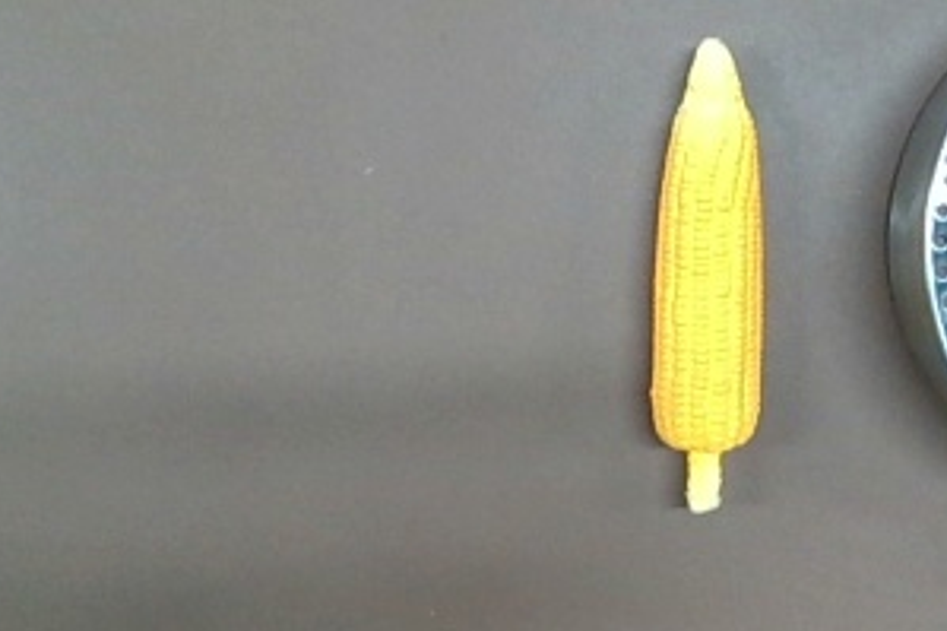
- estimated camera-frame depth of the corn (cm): 53
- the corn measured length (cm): 21
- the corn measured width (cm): 5
